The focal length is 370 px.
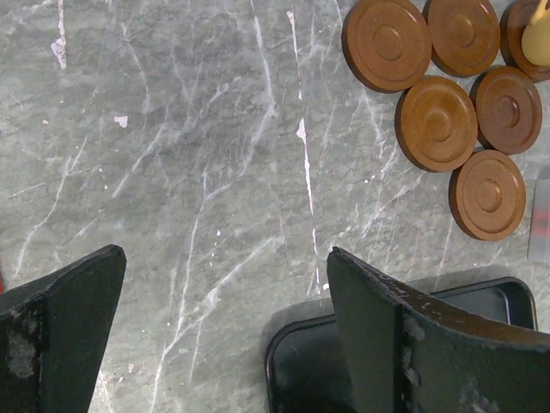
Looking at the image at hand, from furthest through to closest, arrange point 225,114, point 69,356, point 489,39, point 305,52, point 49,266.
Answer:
point 489,39 > point 305,52 > point 225,114 > point 49,266 > point 69,356

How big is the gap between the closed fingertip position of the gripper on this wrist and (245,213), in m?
0.218

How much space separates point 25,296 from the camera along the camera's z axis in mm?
84

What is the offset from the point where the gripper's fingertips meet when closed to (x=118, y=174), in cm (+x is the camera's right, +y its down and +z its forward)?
(-12.0, -4.7, 17.4)

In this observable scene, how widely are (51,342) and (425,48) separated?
0.470 metres

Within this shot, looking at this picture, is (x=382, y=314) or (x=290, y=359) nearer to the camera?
(x=382, y=314)

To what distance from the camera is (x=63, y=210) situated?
0.997ft

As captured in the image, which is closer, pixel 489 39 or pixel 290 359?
pixel 290 359

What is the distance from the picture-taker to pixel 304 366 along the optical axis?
0.381 m

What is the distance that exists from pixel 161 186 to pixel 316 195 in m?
0.160

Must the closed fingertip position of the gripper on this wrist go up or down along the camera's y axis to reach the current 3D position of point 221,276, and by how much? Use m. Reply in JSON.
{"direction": "down", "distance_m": 0.049}

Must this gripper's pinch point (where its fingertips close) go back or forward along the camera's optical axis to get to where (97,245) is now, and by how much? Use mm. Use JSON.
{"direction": "forward", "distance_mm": 166}

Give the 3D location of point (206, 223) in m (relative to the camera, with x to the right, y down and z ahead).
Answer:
(-0.066, 0.016, 0.350)

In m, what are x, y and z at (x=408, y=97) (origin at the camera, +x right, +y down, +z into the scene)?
(0.148, -0.121, 0.429)

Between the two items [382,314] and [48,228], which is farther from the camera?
[48,228]

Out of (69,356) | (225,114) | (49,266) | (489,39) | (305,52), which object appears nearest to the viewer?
(69,356)

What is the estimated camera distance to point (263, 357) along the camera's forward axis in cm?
36.7

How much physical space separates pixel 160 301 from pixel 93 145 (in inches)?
6.02

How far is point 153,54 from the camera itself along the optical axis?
0.337 meters

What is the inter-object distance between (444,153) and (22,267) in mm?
450

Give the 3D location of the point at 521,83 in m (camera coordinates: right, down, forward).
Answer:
(0.307, -0.155, 0.494)

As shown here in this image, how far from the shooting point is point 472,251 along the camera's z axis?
0.469m

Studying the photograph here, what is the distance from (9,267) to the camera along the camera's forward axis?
0.942ft

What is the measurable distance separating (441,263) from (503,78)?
243 mm

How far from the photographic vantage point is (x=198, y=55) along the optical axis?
1.158 feet

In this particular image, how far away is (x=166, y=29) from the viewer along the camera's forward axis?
34.2 cm

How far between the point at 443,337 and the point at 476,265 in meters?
0.455
